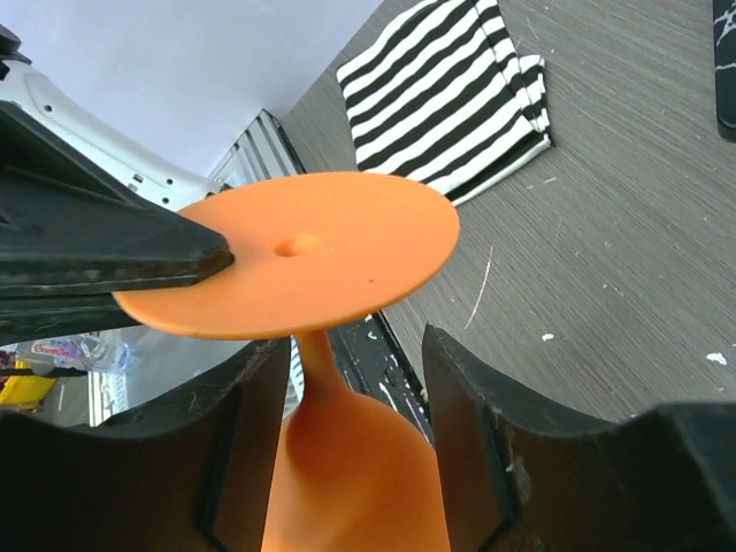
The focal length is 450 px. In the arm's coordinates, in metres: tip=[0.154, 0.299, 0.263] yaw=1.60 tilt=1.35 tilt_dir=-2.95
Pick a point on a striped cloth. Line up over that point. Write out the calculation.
Striped cloth: pixel (445, 106)
Going straight down, the gripper lands at: (355, 335)
Error right in the picture ≈ -0.057 m, after correcting for the viewing angle (in raw pixels, the point is right of the landing spot)
Error up in the picture ≈ 0.322 m
Picture right, in the arm's axes = (cos(yaw), sin(yaw)) = (cos(1.60), sin(1.60)) = (-0.029, 1.000)
Picture up, in the arm's axes = (-sin(yaw), cos(yaw)) = (-1.000, -0.029)
Move = error right * picture right + error up * picture up = -0.057 * (-0.029, 1.000) + 0.322 * (-1.000, -0.029) = (-0.320, -0.066) m
Goal = tip + move = (0.154, 0.299) + (-0.320, -0.066) = (-0.166, 0.233) m
Distance to move = sqrt((-0.320)^2 + (-0.066)^2) = 0.327 m
Lined up before the move (within 0.02 m)? 0.327 >= 0.02, so no
